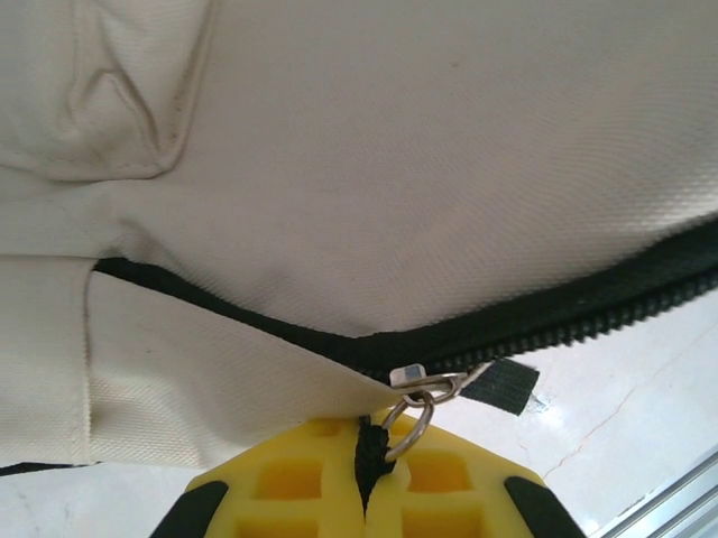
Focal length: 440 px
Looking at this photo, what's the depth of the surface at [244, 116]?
5.8 in
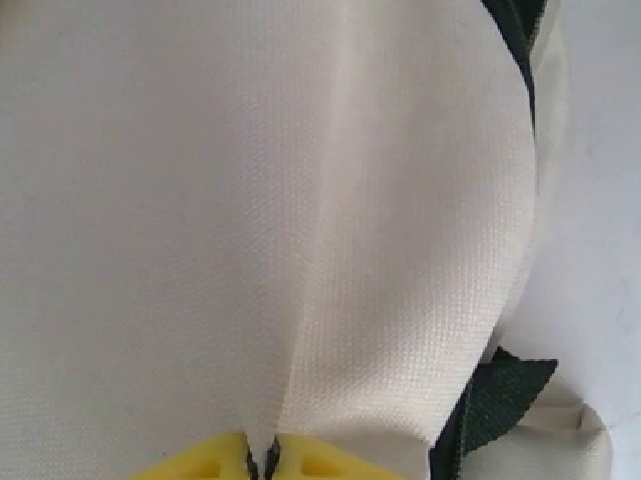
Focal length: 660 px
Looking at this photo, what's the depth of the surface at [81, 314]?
7.1 in
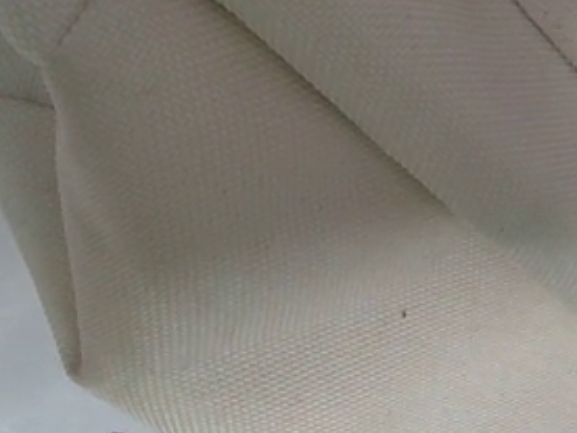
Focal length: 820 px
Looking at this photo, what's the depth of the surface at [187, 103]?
4.1 in
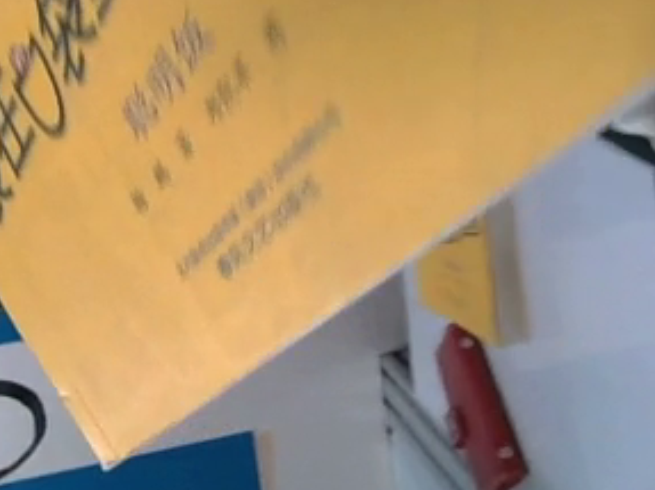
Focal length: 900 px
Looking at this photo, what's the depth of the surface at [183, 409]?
5.9 in
